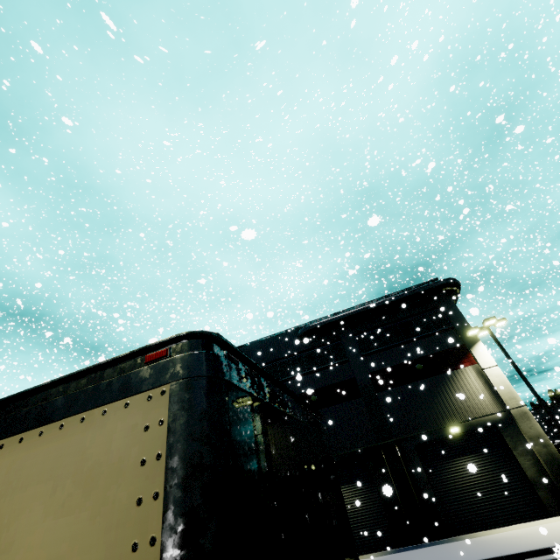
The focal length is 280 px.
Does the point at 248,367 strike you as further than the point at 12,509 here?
Yes

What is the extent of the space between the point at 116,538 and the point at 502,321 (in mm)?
23613

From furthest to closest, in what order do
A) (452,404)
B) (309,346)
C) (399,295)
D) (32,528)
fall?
(309,346) → (399,295) → (452,404) → (32,528)

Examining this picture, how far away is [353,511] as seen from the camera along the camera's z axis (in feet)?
56.6

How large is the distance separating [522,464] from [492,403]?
3.18 m

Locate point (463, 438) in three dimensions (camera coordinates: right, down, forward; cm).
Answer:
(1136, 985, 1736)

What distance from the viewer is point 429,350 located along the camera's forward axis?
803 inches

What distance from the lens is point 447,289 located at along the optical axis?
21422 mm

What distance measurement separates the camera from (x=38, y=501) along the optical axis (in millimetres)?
1133

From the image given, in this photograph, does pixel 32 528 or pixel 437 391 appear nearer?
pixel 32 528

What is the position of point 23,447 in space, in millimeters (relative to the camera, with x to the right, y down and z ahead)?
(-1199, 783, 1308)

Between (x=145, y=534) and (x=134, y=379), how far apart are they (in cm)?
57

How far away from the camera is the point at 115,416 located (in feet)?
4.03

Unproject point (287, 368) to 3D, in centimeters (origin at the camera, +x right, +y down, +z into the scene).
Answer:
(62, 742, 2341)

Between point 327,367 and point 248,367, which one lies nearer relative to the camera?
point 248,367

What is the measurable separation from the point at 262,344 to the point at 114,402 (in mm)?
24606

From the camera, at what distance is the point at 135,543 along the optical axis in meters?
0.93

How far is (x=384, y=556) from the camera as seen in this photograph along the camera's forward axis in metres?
14.5

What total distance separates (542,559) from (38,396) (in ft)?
54.5

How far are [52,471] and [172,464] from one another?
609 millimetres

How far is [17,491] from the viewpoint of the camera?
46.9 inches

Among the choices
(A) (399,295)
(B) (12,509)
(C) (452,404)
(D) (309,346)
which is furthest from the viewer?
(D) (309,346)

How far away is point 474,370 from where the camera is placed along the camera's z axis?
61.7 ft
